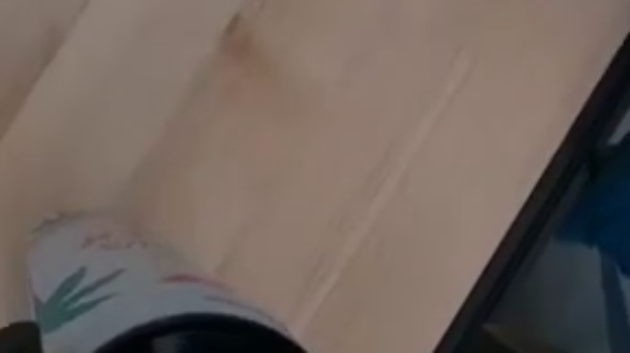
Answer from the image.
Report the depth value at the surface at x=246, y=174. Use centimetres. 28.0 cm
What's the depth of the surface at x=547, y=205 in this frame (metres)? 0.339 m
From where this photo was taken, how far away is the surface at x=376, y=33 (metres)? 0.299 m
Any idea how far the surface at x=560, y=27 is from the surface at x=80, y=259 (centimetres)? 24.6 cm
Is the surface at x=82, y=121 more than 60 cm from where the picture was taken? nope
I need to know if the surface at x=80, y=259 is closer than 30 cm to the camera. yep
